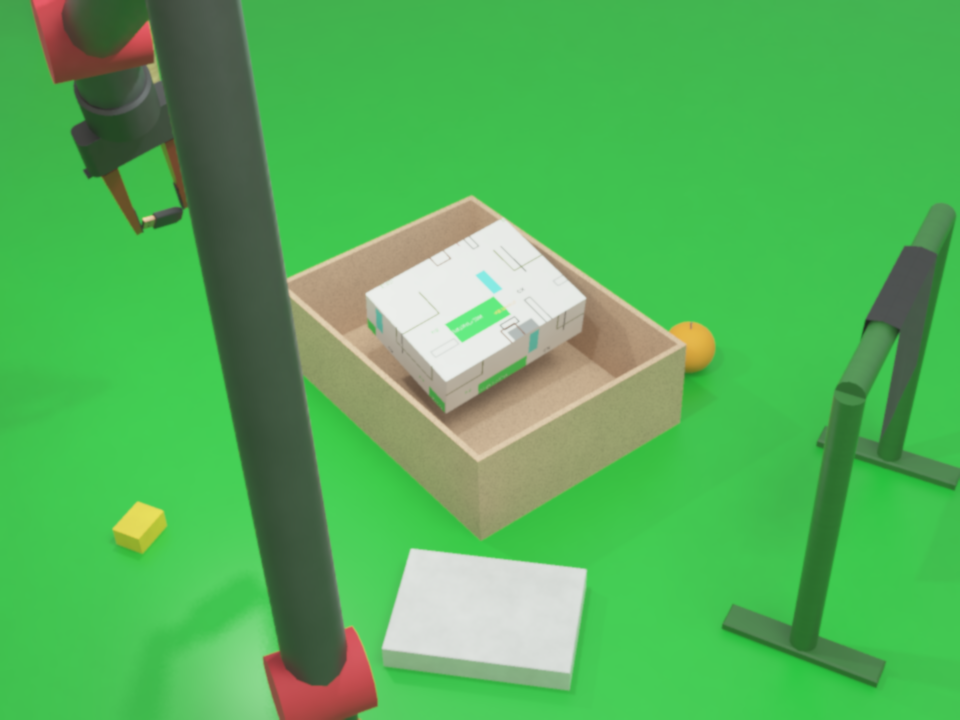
* **pixel (385, 180) to the plug near (163, 218) dist:** 0.7 metres
* **the box near (486, 619) to the block near (139, 527) dist:** 0.4 metres
* **pixel (552, 299) to pixel (35, 33) dist:** 1.3 metres
